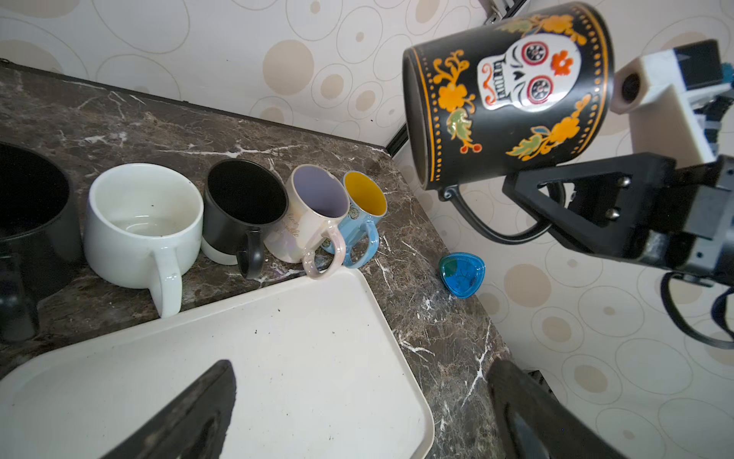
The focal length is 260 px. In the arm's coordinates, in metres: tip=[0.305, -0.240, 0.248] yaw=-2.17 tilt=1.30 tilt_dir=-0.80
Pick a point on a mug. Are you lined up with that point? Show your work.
Mug: pixel (505, 100)
Where the gripper would land, going straight down: (212, 450)
Gap right in the image ≈ 0.040 m
Gap up in the image ≈ 0.119 m
Image right, in the arm's axes = (cos(yaw), sin(yaw)) = (cos(-2.17), sin(-2.17)) = (-0.564, -0.826)
Image up, in the arm's axes = (-sin(yaw), cos(yaw)) = (0.826, -0.564)
Move = gap right × image right + gap up × image up = 0.040 × (-0.564, -0.826) + 0.119 × (0.826, -0.564) = (0.076, -0.100) m
New position = tip + move = (0.305, -0.240) + (0.076, -0.100) = (0.381, -0.340) m
Distance to move = √(0.076² + (-0.100)²) = 0.126 m
Lined up (within 0.02 m)? 0.126 ≥ 0.02, so no
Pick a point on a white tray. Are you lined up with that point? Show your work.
White tray: pixel (278, 337)
Where the gripper would land, going straight down: (212, 450)
Gap right in the image ≈ 0.038 m
Gap up in the image ≈ 0.104 m
Image right, in the arm's axes = (cos(yaw), sin(yaw)) = (cos(-2.17), sin(-2.17)) = (-0.564, -0.826)
Image up, in the arm's axes = (-sin(yaw), cos(yaw)) = (0.826, -0.564)
Move = gap right × image right + gap up × image up = 0.038 × (-0.564, -0.826) + 0.104 × (0.826, -0.564) = (0.064, -0.090) m
New position = tip + move = (0.305, -0.240) + (0.064, -0.090) = (0.369, -0.330) m
Distance to move = √(0.064² + (-0.090)²) = 0.110 m
Lined up (within 0.02 m)? 0.110 ≥ 0.02, so no
